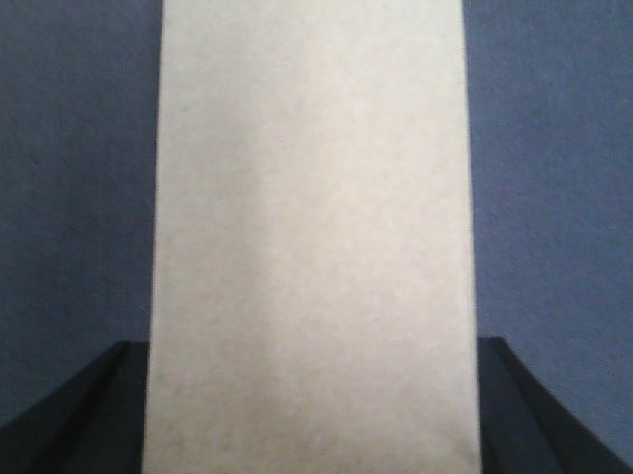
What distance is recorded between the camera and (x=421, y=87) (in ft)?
0.29

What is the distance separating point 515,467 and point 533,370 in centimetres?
21.1

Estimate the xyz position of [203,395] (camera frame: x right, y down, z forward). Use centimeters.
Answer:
(-1.7, 2.3, 8.2)

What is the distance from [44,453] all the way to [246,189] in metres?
0.04

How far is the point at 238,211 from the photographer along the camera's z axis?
0.09m

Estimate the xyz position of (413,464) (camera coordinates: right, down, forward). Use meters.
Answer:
(0.014, 0.032, 0.080)

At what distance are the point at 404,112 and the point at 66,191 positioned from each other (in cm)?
18.8

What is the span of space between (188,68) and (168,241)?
2.9 cm

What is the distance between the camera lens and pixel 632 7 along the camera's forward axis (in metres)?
0.32

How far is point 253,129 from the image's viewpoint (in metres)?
0.09

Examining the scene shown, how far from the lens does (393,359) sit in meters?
0.08

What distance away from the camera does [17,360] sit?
0.22 meters

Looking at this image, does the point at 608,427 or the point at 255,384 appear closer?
the point at 255,384

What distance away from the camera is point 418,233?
86 millimetres

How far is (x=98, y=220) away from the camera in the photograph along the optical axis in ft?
0.77

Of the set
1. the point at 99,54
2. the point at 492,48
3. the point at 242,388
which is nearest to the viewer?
the point at 242,388

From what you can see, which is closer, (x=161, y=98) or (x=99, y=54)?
(x=161, y=98)

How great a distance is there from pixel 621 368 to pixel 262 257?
258mm

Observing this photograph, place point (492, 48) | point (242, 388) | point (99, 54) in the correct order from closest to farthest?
point (242, 388) → point (99, 54) → point (492, 48)

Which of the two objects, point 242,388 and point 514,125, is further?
point 514,125

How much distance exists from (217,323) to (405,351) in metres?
0.03

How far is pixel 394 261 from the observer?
3.33 inches

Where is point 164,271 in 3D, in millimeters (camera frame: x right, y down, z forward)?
(-24, 5, 86)
